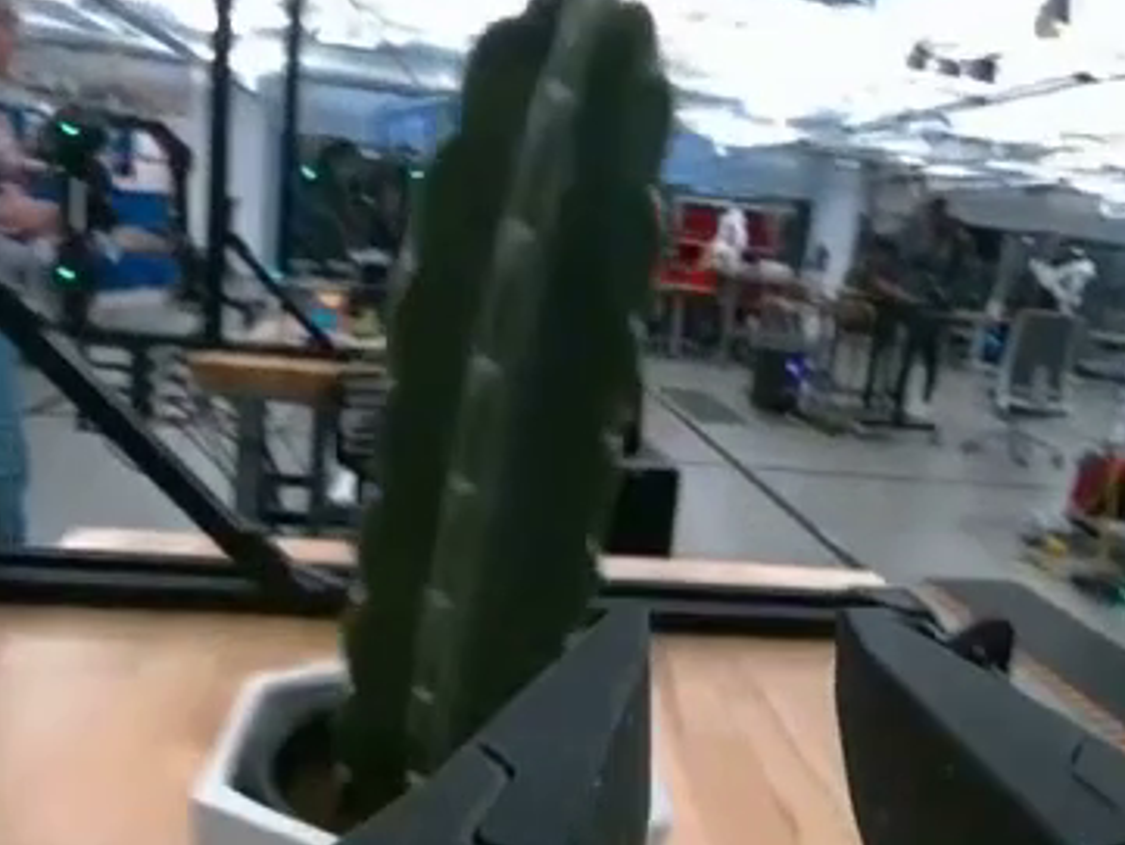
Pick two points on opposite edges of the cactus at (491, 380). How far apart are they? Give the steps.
Physical size ≈ 6.5 cm
Edge pixels: (389, 366), (636, 400)
Apparent size = √((636 − 389)² + (400 − 366)²) = 249 px
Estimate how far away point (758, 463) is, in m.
5.184
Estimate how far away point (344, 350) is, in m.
2.124
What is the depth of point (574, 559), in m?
0.272
